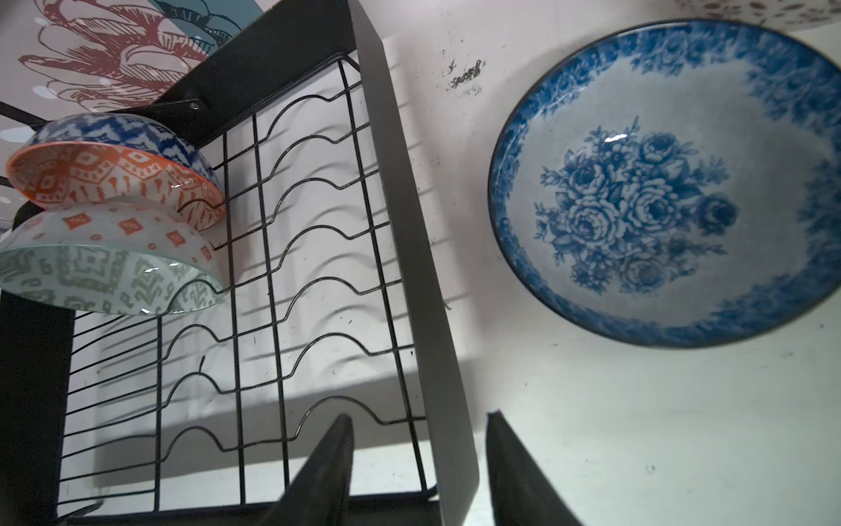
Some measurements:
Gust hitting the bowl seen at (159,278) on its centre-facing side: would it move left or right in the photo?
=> Left.
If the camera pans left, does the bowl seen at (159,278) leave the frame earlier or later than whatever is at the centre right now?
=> Later.
